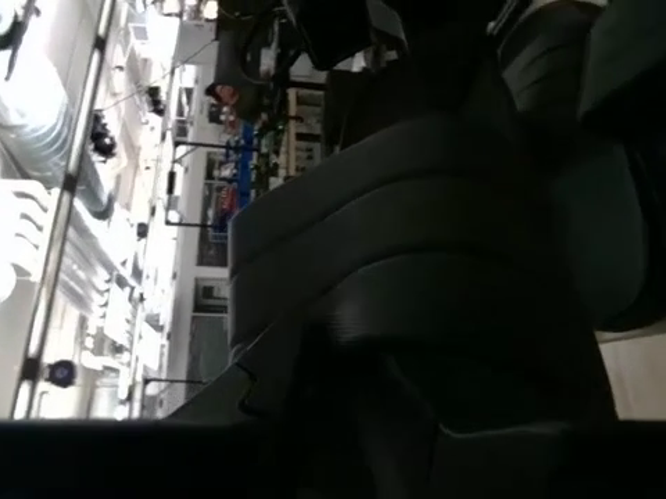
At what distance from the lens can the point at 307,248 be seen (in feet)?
0.367

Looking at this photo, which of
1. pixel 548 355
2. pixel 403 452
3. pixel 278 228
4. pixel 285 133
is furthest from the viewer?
pixel 285 133

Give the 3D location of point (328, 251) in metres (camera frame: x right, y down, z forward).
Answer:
(-0.001, 0.001, 0.108)

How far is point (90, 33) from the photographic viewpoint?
3.278 meters

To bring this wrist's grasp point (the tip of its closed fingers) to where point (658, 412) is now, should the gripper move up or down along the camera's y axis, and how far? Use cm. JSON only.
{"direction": "down", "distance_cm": 13.4}

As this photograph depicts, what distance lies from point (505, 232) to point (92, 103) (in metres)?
3.737

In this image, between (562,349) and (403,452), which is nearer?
(403,452)

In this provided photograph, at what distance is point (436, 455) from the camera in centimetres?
5.6

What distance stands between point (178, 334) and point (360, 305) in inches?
167.35

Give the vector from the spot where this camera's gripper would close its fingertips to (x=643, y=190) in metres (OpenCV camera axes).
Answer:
(0.170, -0.053, 0.152)

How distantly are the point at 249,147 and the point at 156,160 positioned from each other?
34.64 inches

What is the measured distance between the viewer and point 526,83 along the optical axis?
32.1cm

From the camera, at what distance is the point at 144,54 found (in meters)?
4.115

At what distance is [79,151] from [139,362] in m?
1.926

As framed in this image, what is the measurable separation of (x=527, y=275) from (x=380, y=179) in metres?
0.039

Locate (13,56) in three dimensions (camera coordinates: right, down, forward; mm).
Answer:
(-1879, -1140, 2471)

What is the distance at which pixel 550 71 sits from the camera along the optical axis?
30.6cm

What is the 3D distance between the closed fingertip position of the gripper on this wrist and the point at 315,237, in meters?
0.024

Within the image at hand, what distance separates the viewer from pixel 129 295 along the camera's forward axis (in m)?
3.953

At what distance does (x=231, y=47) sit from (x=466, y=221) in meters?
4.218

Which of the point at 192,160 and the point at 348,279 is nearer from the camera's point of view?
the point at 348,279

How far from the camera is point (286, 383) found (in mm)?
68

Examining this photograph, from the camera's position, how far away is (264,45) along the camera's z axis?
12.870 feet

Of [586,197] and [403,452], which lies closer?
[403,452]

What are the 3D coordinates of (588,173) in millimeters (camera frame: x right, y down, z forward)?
(163, -48, 301)

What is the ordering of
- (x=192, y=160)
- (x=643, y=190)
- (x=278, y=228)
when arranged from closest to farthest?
(x=278, y=228) < (x=643, y=190) < (x=192, y=160)

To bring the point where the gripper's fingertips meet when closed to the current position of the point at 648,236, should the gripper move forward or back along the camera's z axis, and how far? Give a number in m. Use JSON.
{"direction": "forward", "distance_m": 0.145}
